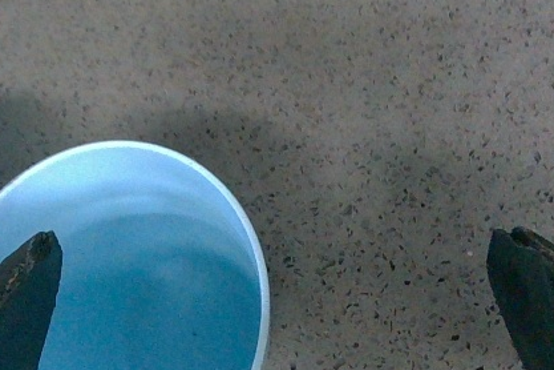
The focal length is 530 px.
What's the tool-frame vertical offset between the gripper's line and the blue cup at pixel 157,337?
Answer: down 9.1 centimeters
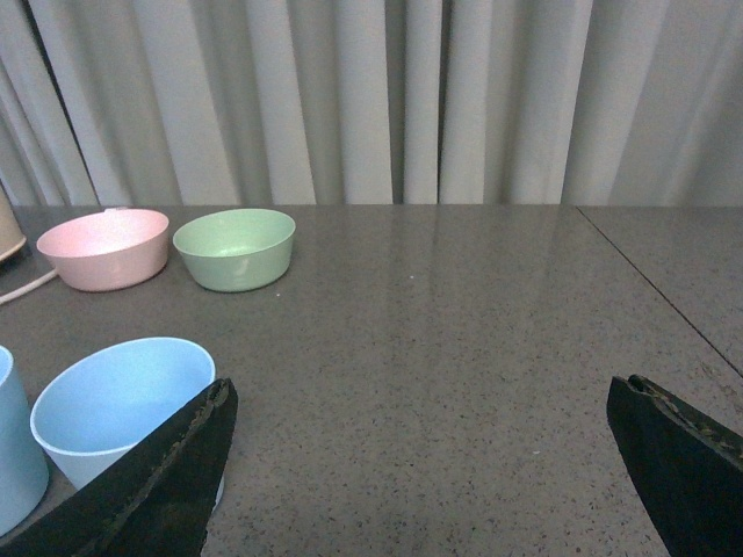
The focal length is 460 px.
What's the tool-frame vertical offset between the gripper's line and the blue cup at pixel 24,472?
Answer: down 13.3 centimeters
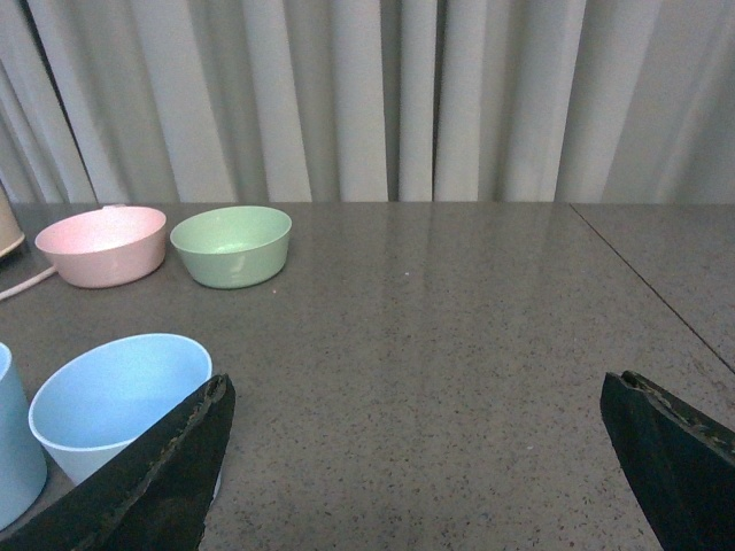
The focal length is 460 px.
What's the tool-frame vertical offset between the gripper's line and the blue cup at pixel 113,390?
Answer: down 10.3 centimeters
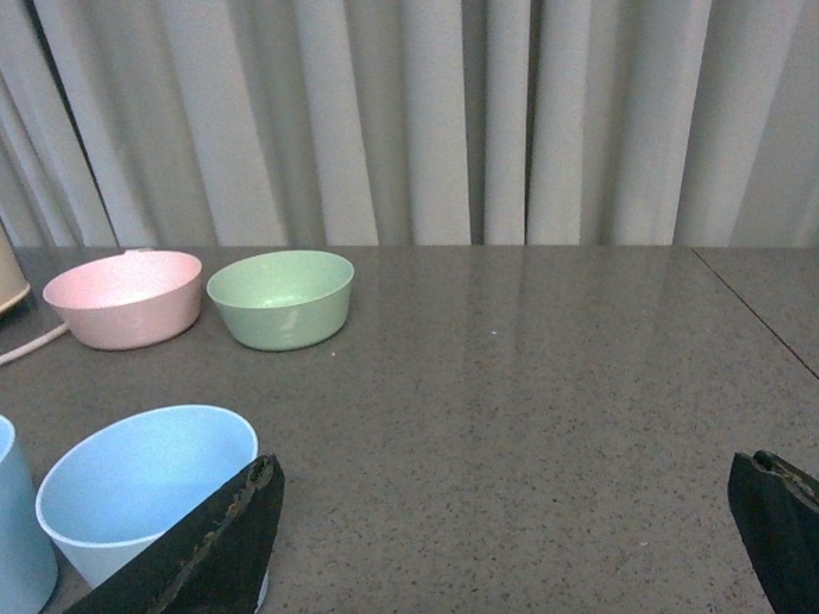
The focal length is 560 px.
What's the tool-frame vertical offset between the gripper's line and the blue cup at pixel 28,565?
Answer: down 13.1 centimeters
